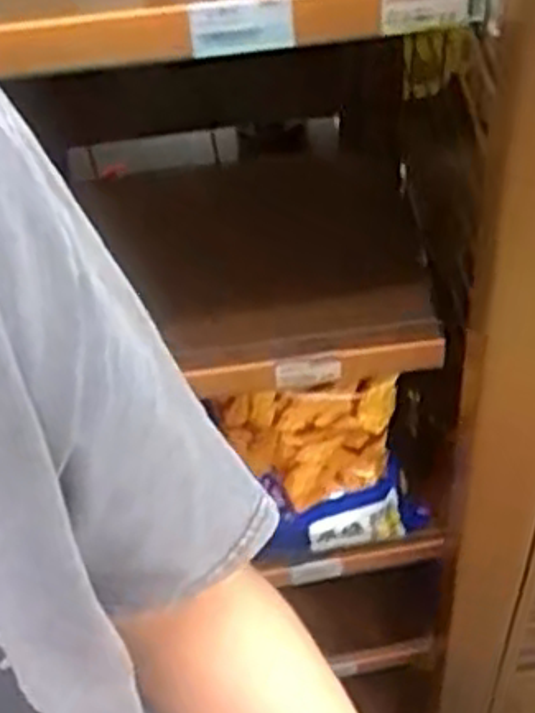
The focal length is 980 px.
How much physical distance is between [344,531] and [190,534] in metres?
0.391

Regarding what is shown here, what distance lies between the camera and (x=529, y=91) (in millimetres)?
398

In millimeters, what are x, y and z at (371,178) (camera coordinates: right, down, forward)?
(84, -141, 790)

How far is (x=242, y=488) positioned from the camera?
41.3 cm

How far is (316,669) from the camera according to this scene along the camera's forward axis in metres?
0.489

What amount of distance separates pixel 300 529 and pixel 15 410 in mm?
487

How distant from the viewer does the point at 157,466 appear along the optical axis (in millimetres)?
350

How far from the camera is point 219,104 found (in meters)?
0.907

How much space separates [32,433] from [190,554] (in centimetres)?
13.0

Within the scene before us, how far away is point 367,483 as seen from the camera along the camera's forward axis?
739 mm

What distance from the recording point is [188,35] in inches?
18.73

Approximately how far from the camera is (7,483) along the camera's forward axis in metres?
0.276

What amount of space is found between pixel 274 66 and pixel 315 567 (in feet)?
1.399

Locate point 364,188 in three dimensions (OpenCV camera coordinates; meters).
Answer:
(0.079, -0.134, 0.797)

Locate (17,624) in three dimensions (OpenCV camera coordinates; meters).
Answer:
(-0.074, 0.081, 0.302)

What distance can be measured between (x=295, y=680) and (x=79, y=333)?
0.849ft

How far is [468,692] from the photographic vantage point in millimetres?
933
